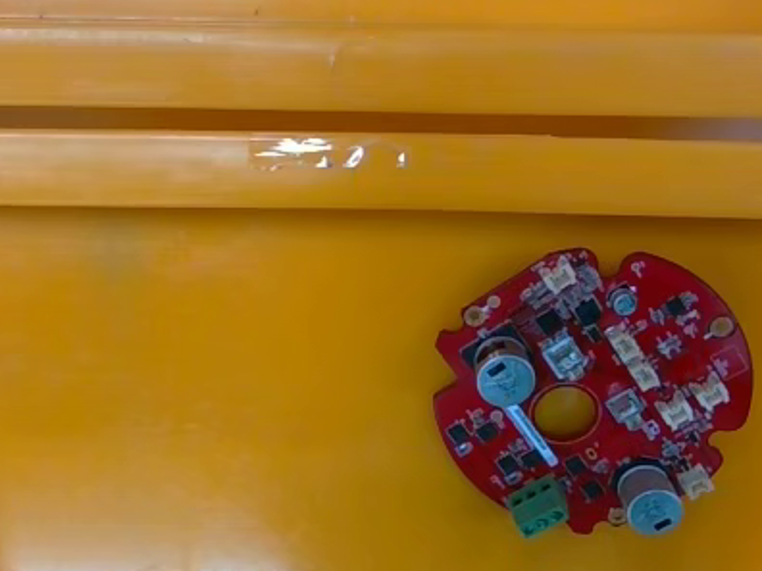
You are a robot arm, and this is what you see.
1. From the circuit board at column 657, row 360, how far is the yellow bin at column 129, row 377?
Around 15.7 centimetres.
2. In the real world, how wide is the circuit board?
I'd say 9.0 centimetres.
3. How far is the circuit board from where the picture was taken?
About 21.8 centimetres from the camera.
